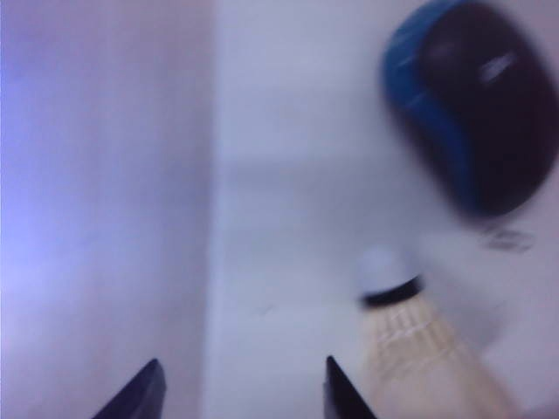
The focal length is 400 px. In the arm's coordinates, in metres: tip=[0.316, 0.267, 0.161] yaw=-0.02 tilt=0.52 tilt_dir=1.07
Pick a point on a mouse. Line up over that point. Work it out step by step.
Mouse: at (466, 78)
Spot straight below the gripper: (219, 273)
Error right in the picture: about 0.086 m
Error up in the picture: about 0.081 m
Picture right, in the arm's axes = (cos(yaw), sin(yaw)) = (cos(-0.02), sin(-0.02)) = (1.000, -0.020)
Picture up, in the arm's axes = (-sin(yaw), cos(yaw)) = (0.020, 1.000)
Move = error right * picture right + error up * picture up = 0.086 * (1.000, -0.020) + 0.081 * (0.020, 1.000) = (0.088, 0.079) m
Goal = tip + move = (0.316, 0.267) + (0.088, 0.079) = (0.404, 0.346) m
Distance to move = sqrt(0.088^2 + 0.079^2) = 0.118 m
Lined up before the move (within 0.02 m)? 0.118 >= 0.02, so no
